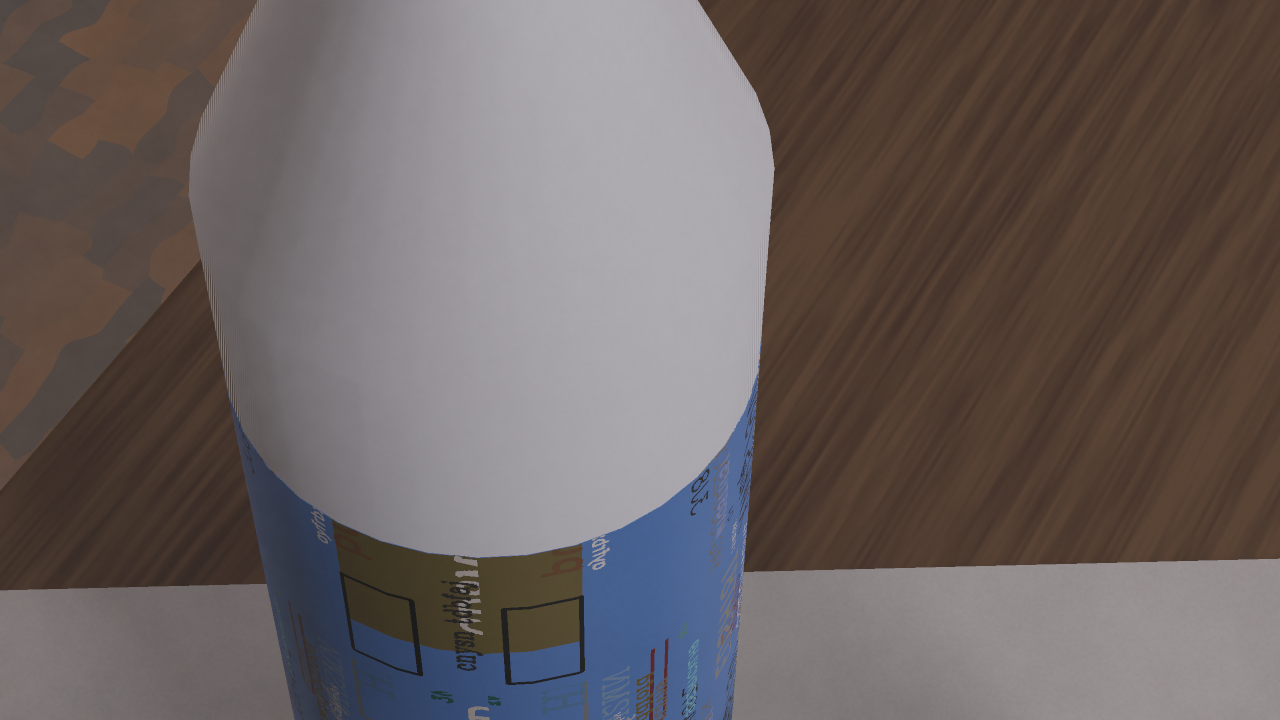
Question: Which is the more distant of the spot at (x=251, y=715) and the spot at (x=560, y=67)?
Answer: The spot at (x=251, y=715).

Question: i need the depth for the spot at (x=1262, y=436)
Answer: 541 mm.

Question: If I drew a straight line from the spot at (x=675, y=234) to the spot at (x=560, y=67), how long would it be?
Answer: 30 mm.

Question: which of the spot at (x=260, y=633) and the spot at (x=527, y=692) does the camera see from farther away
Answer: The spot at (x=260, y=633).

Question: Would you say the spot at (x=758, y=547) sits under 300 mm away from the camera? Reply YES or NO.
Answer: NO.

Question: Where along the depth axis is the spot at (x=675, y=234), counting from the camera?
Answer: 316 mm.

